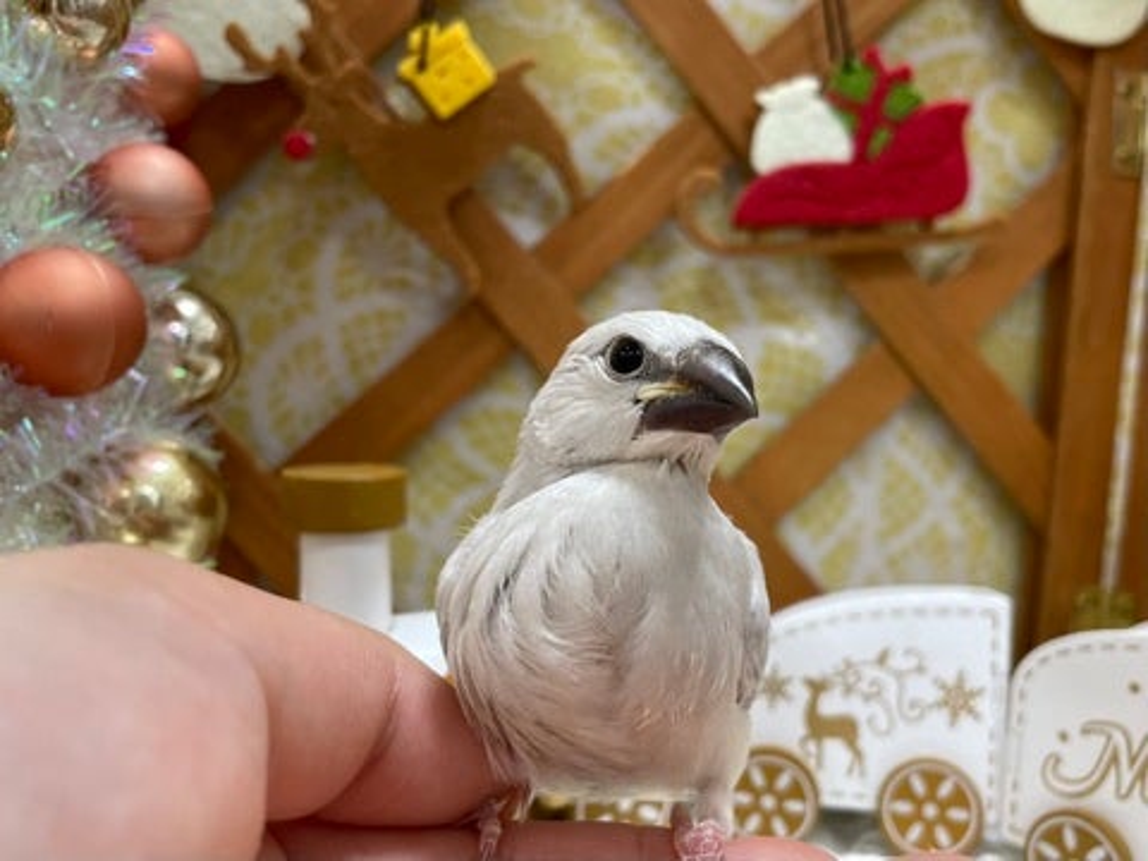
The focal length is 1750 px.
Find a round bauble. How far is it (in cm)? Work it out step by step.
Position in the image: (163, 503)
Edges: (99, 489), (226, 520)
Size in pixels = √((226 - 99)² + (520 - 489)²) = 131 px
True size ≈ 3.0 cm
Depth = focal length · true size / size in pixels = 1750 · 3.0 / 131 = 40.1 cm
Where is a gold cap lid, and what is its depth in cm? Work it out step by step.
Position in the image: (345, 496)
Edges: (283, 496), (405, 498)
Size in pixels = √((405 - 283)² + (498 - 496)²) = 122 px
True size ≈ 2.9 cm
Depth = focal length · true size / size in pixels = 1750 · 2.9 / 122 = 41.6 cm
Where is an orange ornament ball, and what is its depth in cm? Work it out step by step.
Position in the image: (154, 199)
Edges: (113, 149), (194, 247)
Size in pixels = √((194 - 113)² + (247 - 149)²) = 127 px
True size ≈ 2.9 cm
Depth = focal length · true size / size in pixels = 1750 · 2.9 / 127 = 40.0 cm
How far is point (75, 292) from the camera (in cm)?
36.6
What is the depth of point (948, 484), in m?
0.506
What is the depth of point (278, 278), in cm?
48.1
